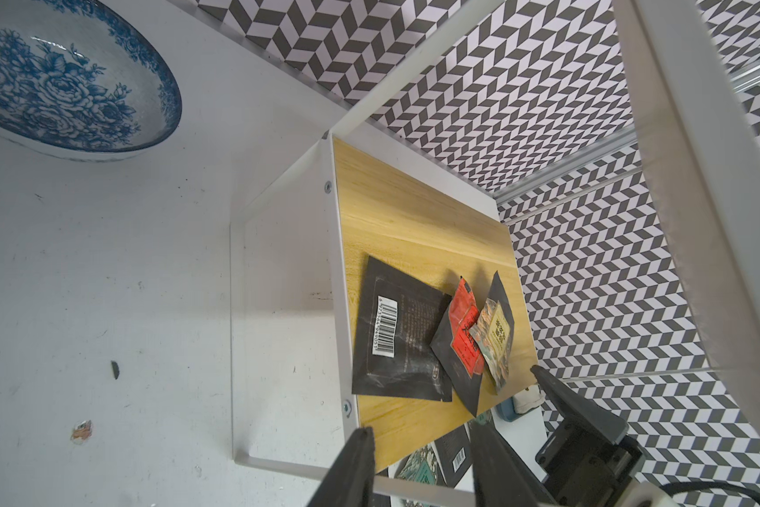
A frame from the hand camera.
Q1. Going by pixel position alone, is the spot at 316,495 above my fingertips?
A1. no

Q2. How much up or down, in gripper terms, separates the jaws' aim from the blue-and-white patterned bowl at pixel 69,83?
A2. up by 10.0 cm

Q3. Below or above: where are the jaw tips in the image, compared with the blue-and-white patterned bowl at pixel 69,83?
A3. below

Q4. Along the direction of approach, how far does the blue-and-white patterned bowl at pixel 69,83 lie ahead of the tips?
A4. 18.6 cm

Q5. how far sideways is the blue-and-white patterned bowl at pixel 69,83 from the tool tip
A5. left by 24.5 cm

